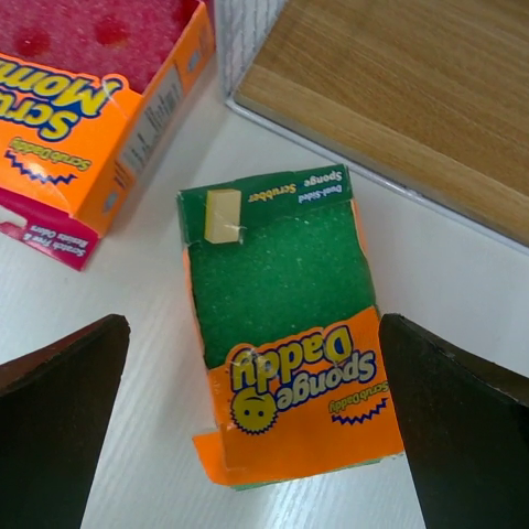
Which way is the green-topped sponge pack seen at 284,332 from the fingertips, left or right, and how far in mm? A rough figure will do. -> Right: 12 millimetres.
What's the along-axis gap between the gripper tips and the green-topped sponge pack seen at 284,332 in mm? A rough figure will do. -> 6 millimetres.
